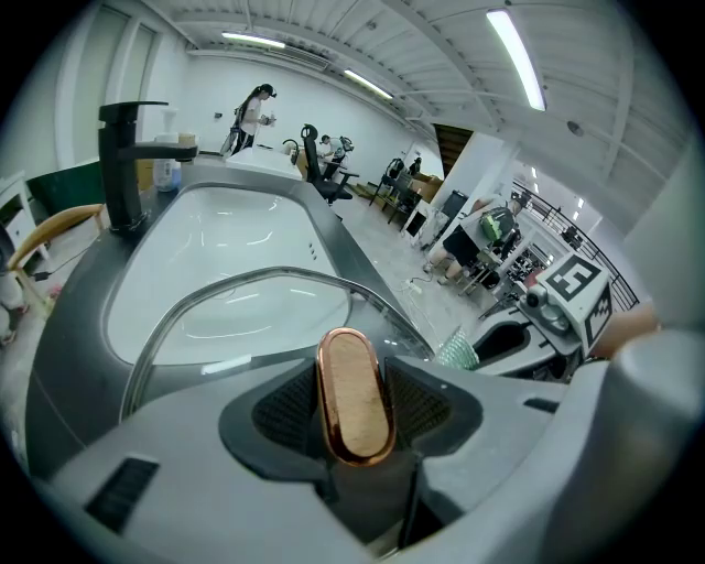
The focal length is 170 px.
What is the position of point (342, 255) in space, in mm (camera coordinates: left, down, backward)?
(16, -45, -303)

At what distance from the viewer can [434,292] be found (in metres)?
2.205

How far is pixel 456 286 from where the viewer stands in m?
2.711

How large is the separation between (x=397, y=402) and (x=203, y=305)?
183 mm

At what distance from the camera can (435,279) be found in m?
2.532

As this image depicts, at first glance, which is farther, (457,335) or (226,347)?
(457,335)

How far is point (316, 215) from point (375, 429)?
1.351ft

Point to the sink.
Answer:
(231, 238)

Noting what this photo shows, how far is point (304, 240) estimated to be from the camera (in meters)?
0.322

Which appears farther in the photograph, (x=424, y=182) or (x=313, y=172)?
(x=424, y=182)

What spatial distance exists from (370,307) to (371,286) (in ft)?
0.163

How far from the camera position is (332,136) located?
11.309 feet

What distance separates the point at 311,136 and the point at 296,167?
1.411 feet

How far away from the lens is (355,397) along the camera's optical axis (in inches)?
3.04

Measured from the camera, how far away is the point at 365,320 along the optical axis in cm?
20.9

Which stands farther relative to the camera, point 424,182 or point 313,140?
point 424,182

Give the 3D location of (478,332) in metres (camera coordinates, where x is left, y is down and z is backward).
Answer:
(-0.165, 0.069, -0.178)

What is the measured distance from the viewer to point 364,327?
19.9cm
